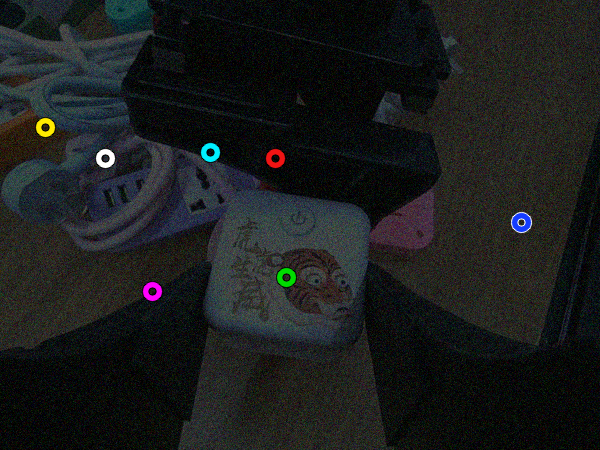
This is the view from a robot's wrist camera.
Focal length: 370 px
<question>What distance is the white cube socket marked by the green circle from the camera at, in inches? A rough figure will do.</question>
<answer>Roughly 5 in from the viewpoint.</answer>
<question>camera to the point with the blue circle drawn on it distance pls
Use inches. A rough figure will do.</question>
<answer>Estimated at 12 in.</answer>
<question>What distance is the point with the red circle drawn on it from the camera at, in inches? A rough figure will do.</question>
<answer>It's about 5 in away.</answer>
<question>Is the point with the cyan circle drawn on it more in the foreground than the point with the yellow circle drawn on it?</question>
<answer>Yes</answer>
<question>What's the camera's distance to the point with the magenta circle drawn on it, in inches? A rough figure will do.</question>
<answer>10 in or so.</answer>
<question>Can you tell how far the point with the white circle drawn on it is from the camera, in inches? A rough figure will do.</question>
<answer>It's about 10 in away.</answer>
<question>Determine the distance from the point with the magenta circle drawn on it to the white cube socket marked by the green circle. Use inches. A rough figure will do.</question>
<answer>Roughly 7 in.</answer>
